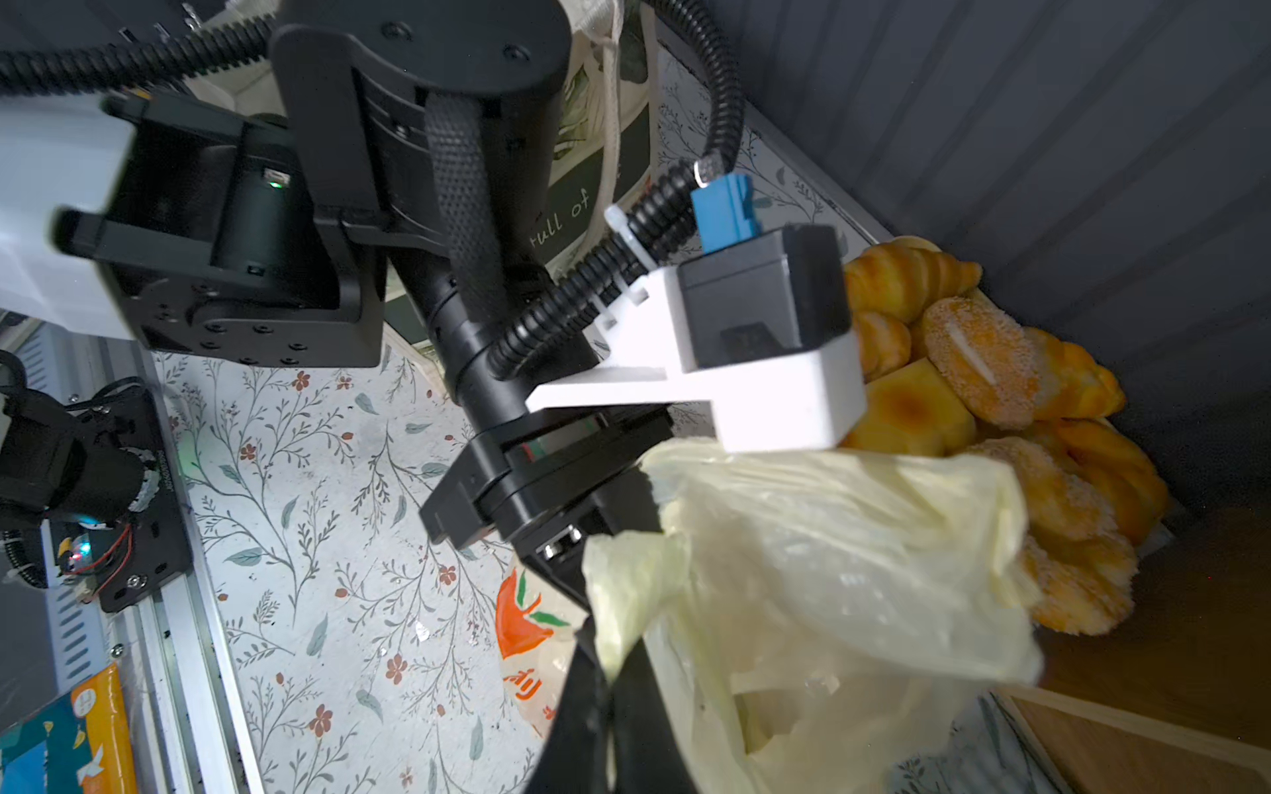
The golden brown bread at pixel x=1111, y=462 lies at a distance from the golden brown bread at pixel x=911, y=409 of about 16.2 centimetres.
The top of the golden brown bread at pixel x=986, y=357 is 8.9 centimetres above the tabletop.
